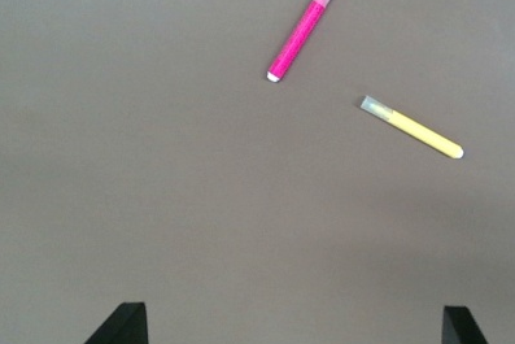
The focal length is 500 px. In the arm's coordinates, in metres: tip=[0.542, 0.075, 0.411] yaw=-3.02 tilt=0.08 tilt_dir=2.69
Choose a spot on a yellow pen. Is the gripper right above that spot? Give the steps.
Yellow pen: at (380, 110)
Where the gripper would land: (297, 131)
Offset right in the picture ~ 0.094 m
Offset up in the picture ~ 0.022 m
Picture right, in the arm's axes = (cos(yaw), sin(yaw)) = (cos(-3.02), sin(-3.02)) = (-0.993, -0.121)
Picture up, in the arm's axes = (-sin(yaw), cos(yaw)) = (0.121, -0.993)
Move = offset right * picture right + offset up * picture up = 0.094 * (-0.993, -0.121) + 0.022 * (0.121, -0.993) = (-0.091, -0.033) m
New position = tip + move = (0.542, 0.075) + (-0.091, -0.033) = (0.451, 0.042) m
Length of the move = sqrt((-0.091)**2 + (-0.033)**2) = 0.097 m
Lined up (within 0.02 m)? 0.097 >= 0.02, so no
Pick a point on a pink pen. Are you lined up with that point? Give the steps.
Pink pen: at (280, 65)
Where the gripper would land: (297, 131)
Offset right in the picture ~ -0.017 m
Offset up in the picture ~ 0.075 m
Picture right, in the arm's axes = (cos(yaw), sin(yaw)) = (cos(-3.02), sin(-3.02)) = (-0.993, -0.121)
Picture up, in the arm's axes = (-sin(yaw), cos(yaw)) = (0.121, -0.993)
Move = offset right * picture right + offset up * picture up = -0.017 * (-0.993, -0.121) + 0.075 * (0.121, -0.993) = (0.026, -0.072) m
New position = tip + move = (0.542, 0.075) + (0.026, -0.072) = (0.568, 0.003) m
Length of the move = sqrt(0.026**2 + (-0.072)**2) = 0.077 m
Lined up (within 0.02 m)? 0.077 >= 0.02, so no
